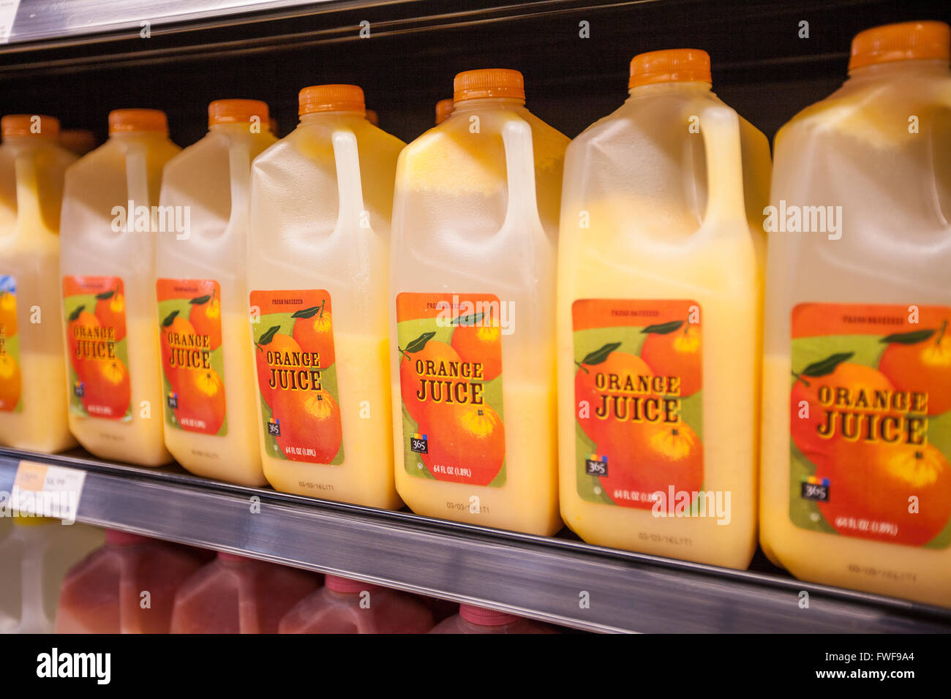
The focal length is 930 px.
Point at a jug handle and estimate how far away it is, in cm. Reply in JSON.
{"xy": [723, 167], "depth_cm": 44.5}
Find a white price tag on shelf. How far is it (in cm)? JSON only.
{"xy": [47, 490], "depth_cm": 59.4}
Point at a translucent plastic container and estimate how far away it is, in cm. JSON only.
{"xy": [664, 319], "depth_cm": 44.9}
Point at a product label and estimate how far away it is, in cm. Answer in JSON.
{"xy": [638, 403], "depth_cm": 45.8}
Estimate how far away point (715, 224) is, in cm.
44.5
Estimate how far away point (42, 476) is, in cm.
59.9
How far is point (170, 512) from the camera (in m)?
0.550
